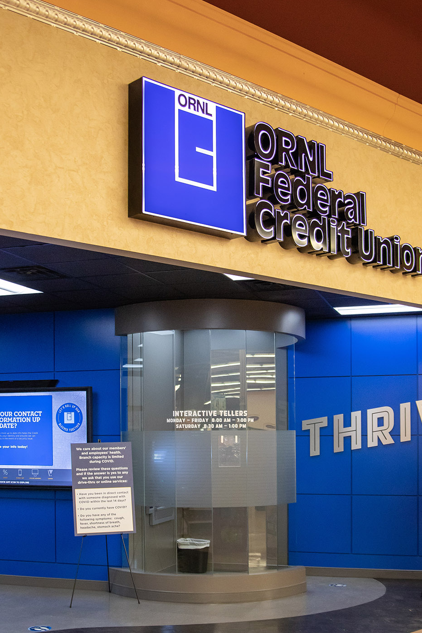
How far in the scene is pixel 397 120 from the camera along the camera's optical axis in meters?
6.35

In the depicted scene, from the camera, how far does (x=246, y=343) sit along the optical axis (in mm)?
8139

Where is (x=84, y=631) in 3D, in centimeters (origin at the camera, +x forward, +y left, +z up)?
(652, 109, -273)

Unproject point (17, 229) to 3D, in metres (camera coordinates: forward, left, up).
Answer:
(3.94, 1.00, 0.45)

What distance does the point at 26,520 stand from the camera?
28.9ft

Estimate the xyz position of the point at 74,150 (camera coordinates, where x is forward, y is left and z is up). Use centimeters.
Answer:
(423, 75, 91)

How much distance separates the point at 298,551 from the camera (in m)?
9.54

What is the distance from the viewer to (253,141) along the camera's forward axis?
16.9 ft

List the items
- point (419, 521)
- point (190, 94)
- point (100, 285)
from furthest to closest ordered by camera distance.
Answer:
point (419, 521) > point (100, 285) > point (190, 94)

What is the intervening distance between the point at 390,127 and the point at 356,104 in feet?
1.71

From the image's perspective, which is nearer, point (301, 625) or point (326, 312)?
point (301, 625)

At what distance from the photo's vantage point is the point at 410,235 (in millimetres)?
6594

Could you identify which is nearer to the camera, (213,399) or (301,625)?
(301,625)

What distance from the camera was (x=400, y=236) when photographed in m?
6.50

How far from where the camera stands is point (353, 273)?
6.04 meters

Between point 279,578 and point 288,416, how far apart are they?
5.73 feet

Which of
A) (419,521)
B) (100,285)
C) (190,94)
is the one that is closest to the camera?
(190,94)

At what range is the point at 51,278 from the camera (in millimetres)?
7120

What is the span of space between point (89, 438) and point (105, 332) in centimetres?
123

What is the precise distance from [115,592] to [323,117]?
17.7 ft

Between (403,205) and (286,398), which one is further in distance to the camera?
(286,398)

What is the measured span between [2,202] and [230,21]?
2.08 meters

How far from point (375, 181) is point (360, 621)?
390 centimetres
